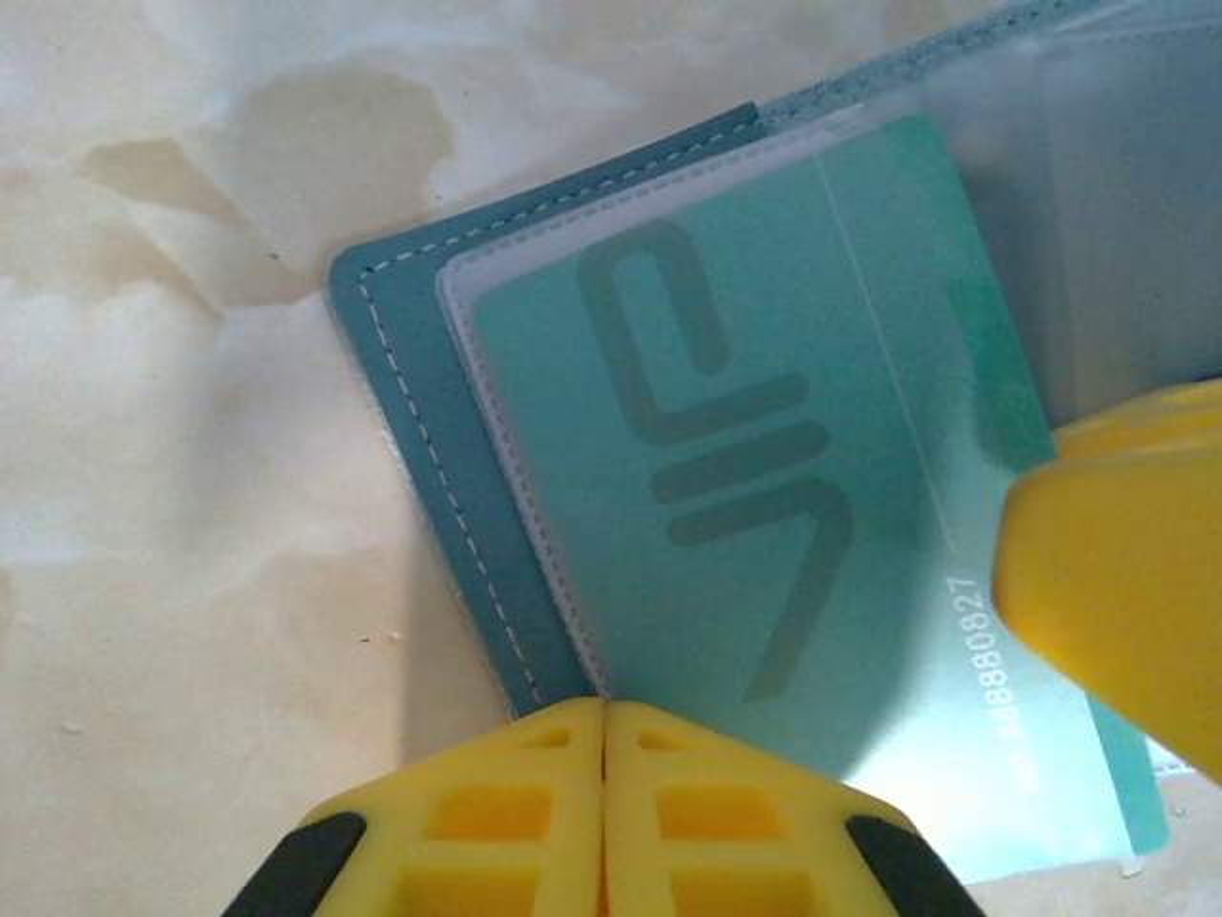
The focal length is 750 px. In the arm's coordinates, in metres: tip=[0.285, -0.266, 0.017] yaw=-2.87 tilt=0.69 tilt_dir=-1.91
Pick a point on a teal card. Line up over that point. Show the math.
Teal card: pixel (802, 554)
Spot straight below the gripper: (590, 730)
Offset right in the image ≈ 0.016 m
Offset up in the image ≈ 0.024 m
Image right, in the arm's axes = (cos(yaw), sin(yaw)) = (cos(-2.87), sin(-2.87)) = (-0.963, -0.268)
Image up, in the arm's axes = (-sin(yaw), cos(yaw)) = (0.268, -0.963)
Move = offset right * image right + offset up * image up = 0.016 * (-0.963, -0.268) + 0.024 * (0.268, -0.963) = (-0.009, -0.027) m
Target = tip + move = (0.285, -0.266) + (-0.009, -0.027) = (0.276, -0.293) m
Length of the move = sqrt((-0.009)^2 + (-0.027)^2) = 0.028 m
Already lined up (within 0.02 m)? 0.028 >= 0.02, so no
